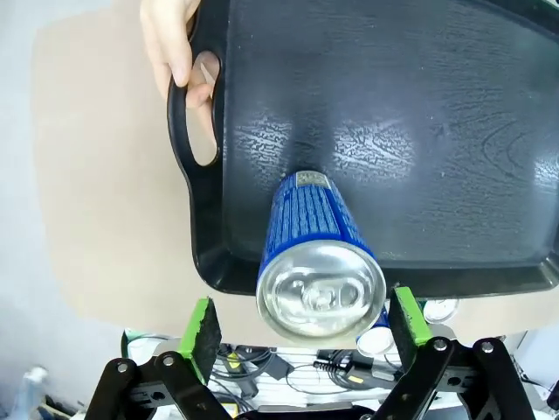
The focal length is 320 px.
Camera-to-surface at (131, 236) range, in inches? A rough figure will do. roughly 20 in
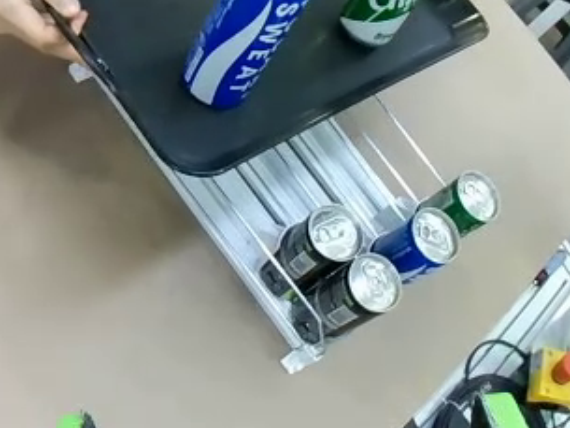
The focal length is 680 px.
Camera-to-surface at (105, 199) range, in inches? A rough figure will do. roughly 24 in
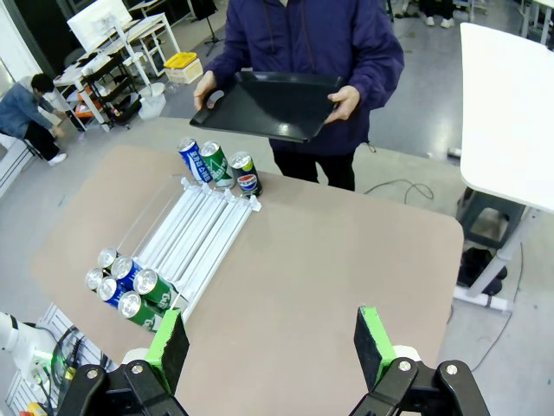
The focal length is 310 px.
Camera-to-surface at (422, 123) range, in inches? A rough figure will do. roughly 80 in
